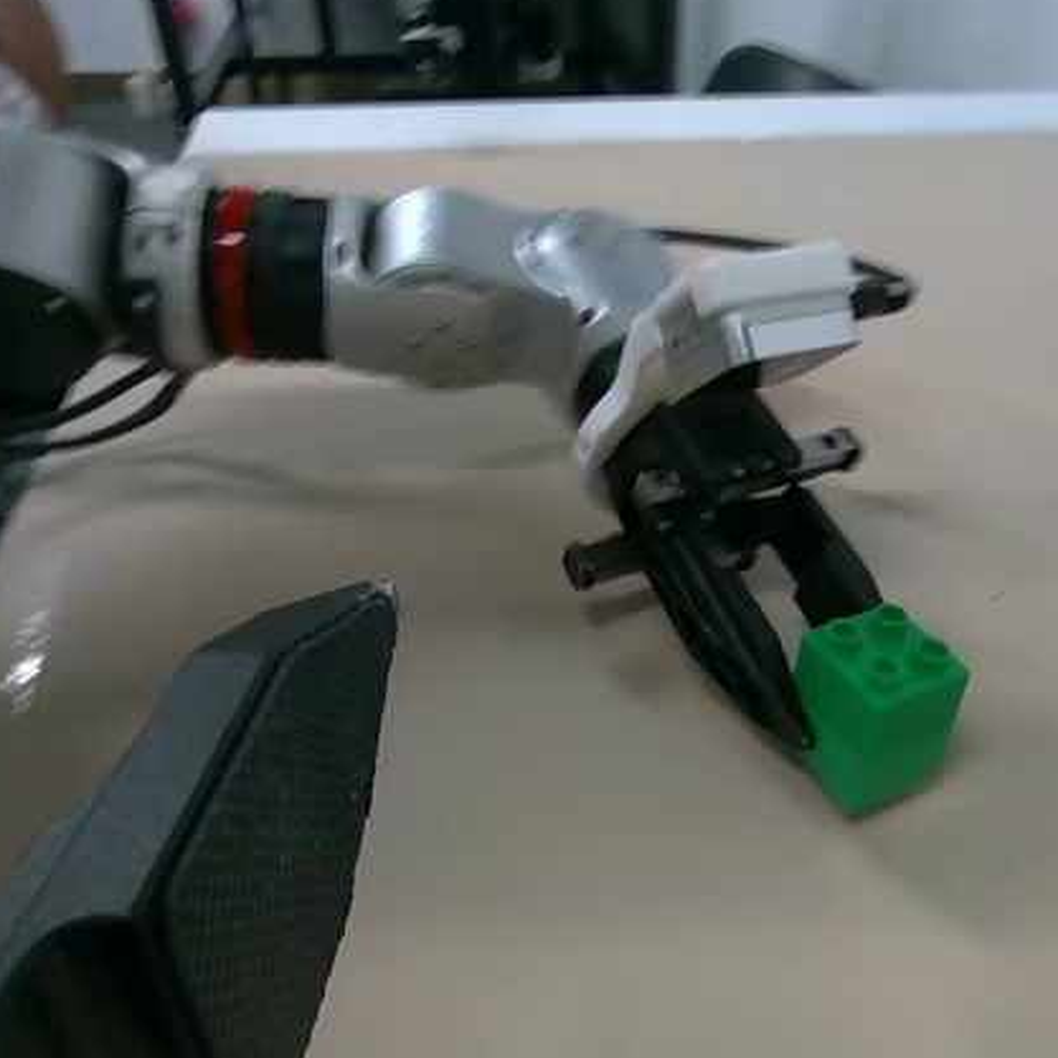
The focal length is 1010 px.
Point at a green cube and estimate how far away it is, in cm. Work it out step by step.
Position in the image: (881, 686)
Opposite edges: (852, 616), (909, 789)
Span in the image = √((909 − 852)² + (789 − 616)²) = 182 px
Actual span ≈ 4.8 cm
Distance = focal length × actual span ÷ span in the image = 1010 × 4.8 ÷ 182 = 26.6 cm
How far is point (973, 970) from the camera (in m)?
0.227
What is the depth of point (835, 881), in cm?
24.4
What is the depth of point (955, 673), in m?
0.252
